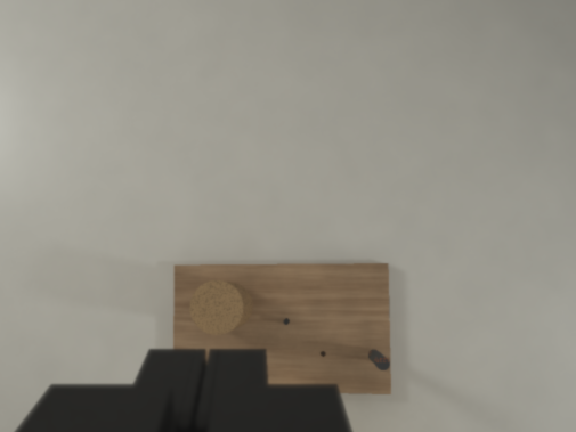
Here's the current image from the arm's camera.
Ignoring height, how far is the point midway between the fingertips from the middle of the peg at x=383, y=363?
Approximately 9 cm
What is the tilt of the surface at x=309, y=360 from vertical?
Approximately 90°
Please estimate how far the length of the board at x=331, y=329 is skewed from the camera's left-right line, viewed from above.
Approximately 1°
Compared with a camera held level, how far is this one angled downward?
Approximately 81°
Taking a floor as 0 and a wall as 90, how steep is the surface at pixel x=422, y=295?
Approximately 0°
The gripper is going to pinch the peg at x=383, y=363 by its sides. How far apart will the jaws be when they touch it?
Approximately 1 cm
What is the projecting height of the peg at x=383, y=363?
Approximately 6 cm
